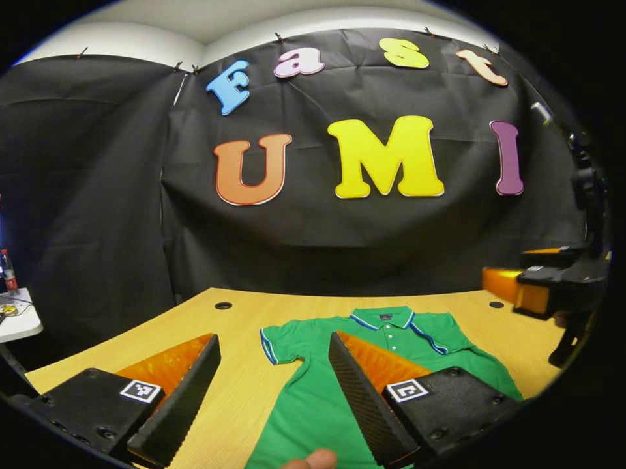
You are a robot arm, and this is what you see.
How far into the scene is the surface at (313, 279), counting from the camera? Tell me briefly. Somewhere near 68.8 cm.
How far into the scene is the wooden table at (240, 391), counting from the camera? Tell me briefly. Somewhere near 23.0 cm.
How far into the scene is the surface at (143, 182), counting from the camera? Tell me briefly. Somewhere near 61.0 cm.
